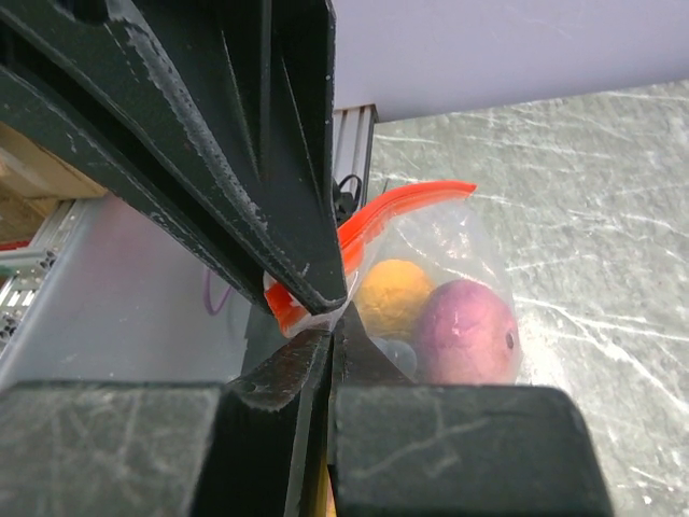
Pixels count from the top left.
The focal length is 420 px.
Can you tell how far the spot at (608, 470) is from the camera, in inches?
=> 13.7 in
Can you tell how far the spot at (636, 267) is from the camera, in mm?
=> 440 mm
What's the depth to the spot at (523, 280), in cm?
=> 46.3 cm
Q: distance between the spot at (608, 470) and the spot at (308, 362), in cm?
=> 37.5 cm
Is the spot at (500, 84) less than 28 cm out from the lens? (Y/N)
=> N
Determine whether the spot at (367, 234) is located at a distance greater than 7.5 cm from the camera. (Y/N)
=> Y
